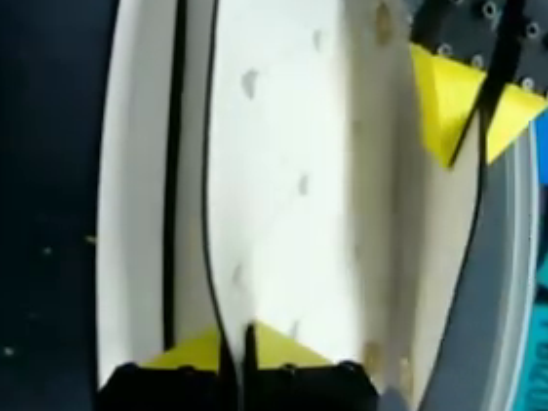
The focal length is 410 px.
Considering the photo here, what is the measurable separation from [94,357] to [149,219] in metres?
0.051

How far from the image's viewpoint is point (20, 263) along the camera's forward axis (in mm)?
105

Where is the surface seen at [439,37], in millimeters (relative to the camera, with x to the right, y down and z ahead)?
(51, -49, 110)

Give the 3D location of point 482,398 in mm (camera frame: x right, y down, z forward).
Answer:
(299, 277, 490)

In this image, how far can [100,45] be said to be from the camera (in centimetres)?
12.1

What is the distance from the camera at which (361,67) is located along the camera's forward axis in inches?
6.23

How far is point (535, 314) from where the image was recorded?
799 mm

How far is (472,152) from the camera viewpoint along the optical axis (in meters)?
0.124

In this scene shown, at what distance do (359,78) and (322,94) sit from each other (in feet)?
0.101

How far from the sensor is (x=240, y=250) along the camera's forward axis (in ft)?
0.352

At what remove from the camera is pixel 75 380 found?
116 millimetres

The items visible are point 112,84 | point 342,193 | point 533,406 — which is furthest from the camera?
point 533,406

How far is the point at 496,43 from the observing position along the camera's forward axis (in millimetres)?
121

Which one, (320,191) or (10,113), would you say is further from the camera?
(320,191)

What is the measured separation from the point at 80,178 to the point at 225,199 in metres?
0.052

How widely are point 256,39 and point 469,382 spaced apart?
47.2cm

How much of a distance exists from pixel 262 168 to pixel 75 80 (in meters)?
0.066

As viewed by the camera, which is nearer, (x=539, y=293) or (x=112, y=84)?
(x=112, y=84)

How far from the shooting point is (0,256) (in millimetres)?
101

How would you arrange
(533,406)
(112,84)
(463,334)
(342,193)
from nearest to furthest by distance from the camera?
1. (112,84)
2. (342,193)
3. (463,334)
4. (533,406)

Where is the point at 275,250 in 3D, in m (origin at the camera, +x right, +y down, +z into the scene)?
(0.001, 0.013, 0.123)

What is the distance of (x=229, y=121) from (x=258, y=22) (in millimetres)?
30
